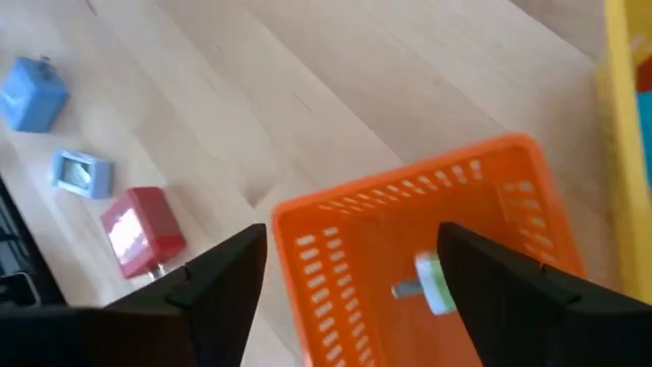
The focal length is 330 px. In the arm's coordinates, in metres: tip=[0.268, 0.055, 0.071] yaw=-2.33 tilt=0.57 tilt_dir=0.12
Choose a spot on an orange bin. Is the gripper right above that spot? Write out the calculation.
Orange bin: at (408, 229)
Where the gripper would land: (410, 214)
Error right in the picture ≈ -0.002 m
Error up in the picture ≈ -0.008 m
Picture right, in the arm's axes = (cos(yaw), sin(yaw)) = (cos(-2.33), sin(-2.33)) = (-0.688, -0.725)
Picture up, in the arm's axes = (-sin(yaw), cos(yaw)) = (0.725, -0.688)
Move = error right × picture right + error up × picture up = -0.002 × (-0.688, -0.725) + (-0.008) × (0.725, -0.688) = (-0.004, 0.007) m
New position = tip + move = (0.268, 0.055) + (-0.004, 0.007) = (0.264, 0.062) m
Distance to move = √((-0.004)² + 0.007²) = 0.008 m
Lined up (within 0.02 m)? 0.008 < 0.02, so yes
